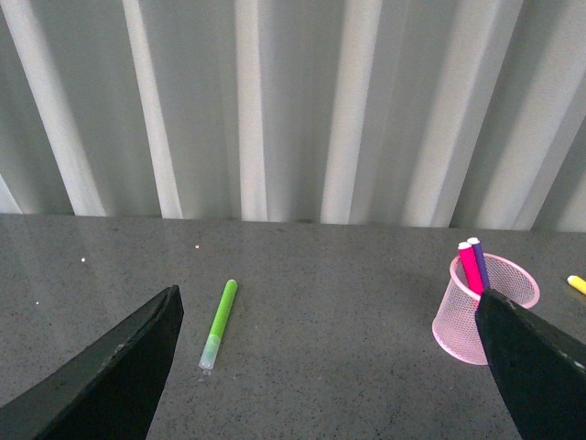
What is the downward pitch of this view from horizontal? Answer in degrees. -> 31 degrees
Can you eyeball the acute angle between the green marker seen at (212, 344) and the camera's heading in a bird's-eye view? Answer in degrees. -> 4 degrees
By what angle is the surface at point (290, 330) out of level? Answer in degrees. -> 0 degrees
